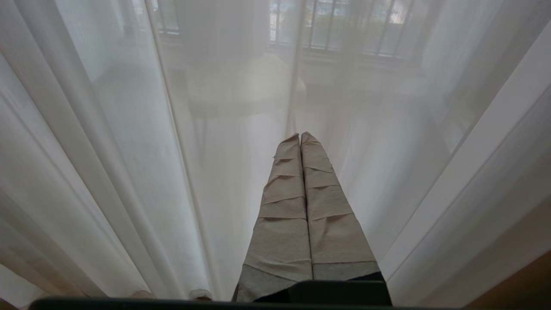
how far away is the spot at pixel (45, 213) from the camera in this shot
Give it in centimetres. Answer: Estimated at 64.0 centimetres.
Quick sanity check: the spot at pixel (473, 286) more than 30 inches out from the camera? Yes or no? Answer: no
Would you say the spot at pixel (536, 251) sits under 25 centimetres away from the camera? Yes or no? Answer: no
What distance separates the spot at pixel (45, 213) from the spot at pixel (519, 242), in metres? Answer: roughly 0.983 metres
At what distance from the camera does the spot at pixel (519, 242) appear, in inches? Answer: It's roughly 18.8 inches from the lens.
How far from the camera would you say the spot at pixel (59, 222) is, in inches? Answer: 26.5 inches from the camera.
